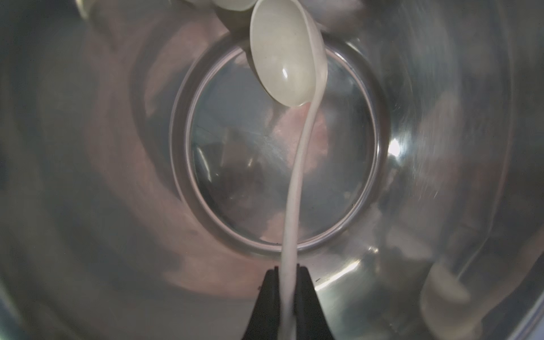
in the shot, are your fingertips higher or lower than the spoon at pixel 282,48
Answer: lower
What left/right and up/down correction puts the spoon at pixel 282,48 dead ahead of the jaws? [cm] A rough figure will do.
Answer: left 0 cm and up 10 cm
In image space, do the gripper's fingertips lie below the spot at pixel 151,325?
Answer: no
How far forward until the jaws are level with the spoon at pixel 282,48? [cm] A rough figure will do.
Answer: 9 cm
